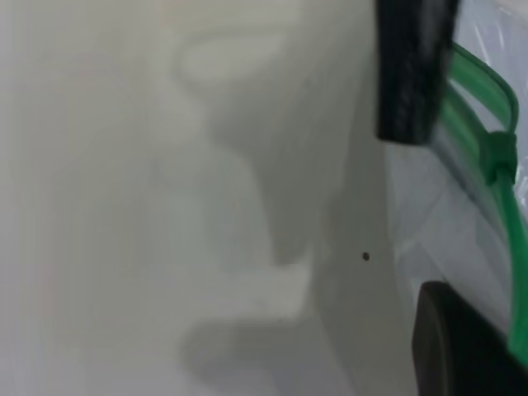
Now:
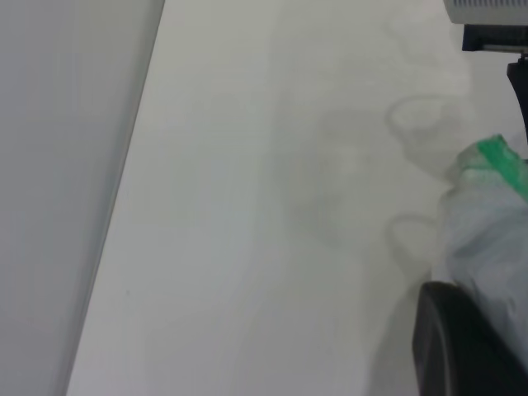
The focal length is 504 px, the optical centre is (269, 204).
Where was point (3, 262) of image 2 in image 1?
out of view
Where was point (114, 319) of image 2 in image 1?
out of view
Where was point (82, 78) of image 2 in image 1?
out of view
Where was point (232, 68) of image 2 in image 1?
out of view
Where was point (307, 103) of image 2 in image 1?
out of view
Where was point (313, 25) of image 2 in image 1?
out of view
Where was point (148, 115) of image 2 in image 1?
out of view
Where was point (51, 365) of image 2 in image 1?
out of view
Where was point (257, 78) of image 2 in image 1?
out of view
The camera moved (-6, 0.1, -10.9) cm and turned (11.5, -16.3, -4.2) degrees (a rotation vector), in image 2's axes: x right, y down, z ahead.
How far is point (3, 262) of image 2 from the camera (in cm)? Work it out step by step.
In image 1: out of view, so can't triangulate
Depth ≈ 36.1 cm
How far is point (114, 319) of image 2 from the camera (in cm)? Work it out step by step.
In image 1: out of view, so can't triangulate
Depth ≈ 36.2 cm
